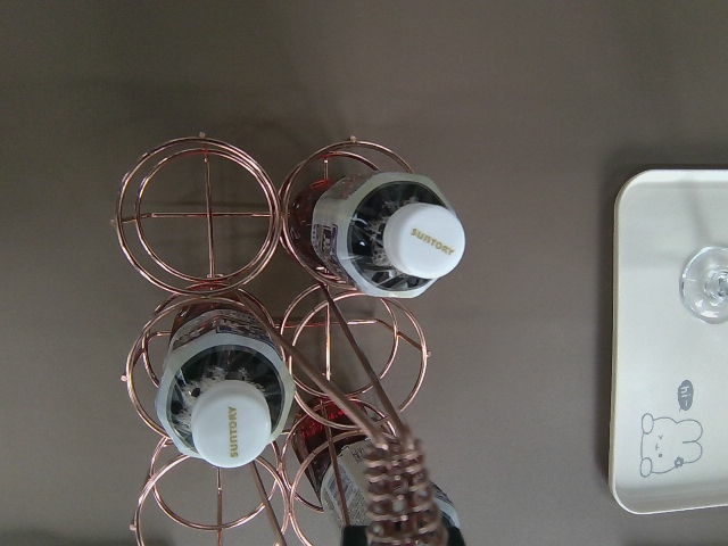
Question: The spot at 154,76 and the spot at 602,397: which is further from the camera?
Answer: the spot at 602,397

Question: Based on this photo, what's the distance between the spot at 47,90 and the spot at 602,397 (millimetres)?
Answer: ~521 mm

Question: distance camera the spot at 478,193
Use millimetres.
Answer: ~445 mm

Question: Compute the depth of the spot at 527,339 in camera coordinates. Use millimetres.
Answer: ~462 mm

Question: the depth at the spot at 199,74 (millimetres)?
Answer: ~406 mm

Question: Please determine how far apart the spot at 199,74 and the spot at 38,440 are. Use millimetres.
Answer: ~311 mm

